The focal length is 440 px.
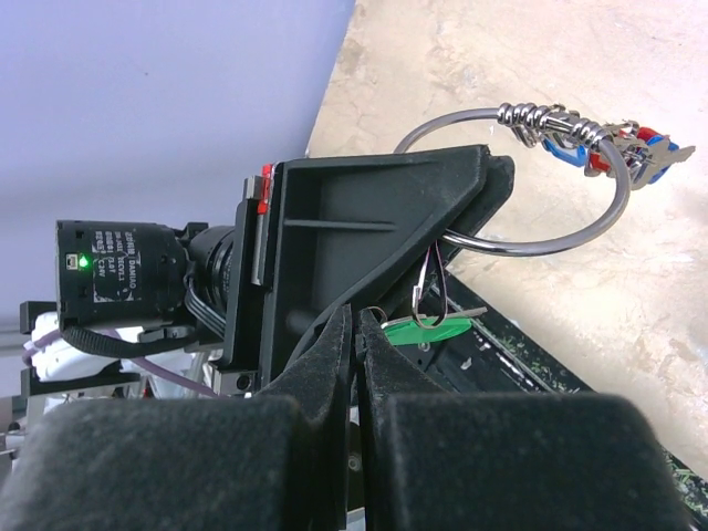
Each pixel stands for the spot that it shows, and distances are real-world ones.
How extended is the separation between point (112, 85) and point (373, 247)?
500mm

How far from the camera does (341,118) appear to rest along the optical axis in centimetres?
59.3

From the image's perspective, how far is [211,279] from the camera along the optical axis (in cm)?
22.5

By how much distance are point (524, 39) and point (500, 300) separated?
242mm

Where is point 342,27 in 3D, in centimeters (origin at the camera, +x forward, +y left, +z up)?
(60.0, 2.6, 34.0)

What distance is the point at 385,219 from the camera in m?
0.15

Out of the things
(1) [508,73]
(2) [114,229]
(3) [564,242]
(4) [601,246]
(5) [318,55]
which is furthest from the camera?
(5) [318,55]

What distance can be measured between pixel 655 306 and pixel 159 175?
0.58m

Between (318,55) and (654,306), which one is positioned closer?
(654,306)

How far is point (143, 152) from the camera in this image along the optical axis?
0.56 meters

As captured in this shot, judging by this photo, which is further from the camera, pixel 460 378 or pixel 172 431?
pixel 460 378

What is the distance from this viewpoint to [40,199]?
525 mm

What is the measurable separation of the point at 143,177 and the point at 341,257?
517mm

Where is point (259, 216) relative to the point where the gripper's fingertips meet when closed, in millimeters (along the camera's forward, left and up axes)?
(28, 41, 38)

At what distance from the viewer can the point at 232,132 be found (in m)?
0.61

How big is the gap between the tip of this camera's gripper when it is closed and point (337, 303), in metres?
0.009

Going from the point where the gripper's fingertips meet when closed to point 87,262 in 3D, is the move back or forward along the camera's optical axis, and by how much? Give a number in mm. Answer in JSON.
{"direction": "forward", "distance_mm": 53}

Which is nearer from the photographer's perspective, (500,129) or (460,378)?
(500,129)

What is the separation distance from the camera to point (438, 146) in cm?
46.9

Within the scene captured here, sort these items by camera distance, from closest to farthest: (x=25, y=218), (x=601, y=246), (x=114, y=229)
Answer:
1. (x=114, y=229)
2. (x=601, y=246)
3. (x=25, y=218)

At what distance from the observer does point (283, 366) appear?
0.17 meters

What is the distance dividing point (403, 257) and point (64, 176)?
55.1 cm

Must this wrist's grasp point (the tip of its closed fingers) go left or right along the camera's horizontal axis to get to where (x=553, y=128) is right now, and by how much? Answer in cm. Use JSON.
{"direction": "right", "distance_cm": 7.8}

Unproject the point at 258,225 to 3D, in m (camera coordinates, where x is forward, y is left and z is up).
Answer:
(0.179, 0.042, 0.019)

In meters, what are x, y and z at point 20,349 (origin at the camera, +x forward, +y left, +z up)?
(0.580, 0.461, -0.105)

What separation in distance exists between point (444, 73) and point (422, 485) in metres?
0.50

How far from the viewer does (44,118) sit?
481 mm
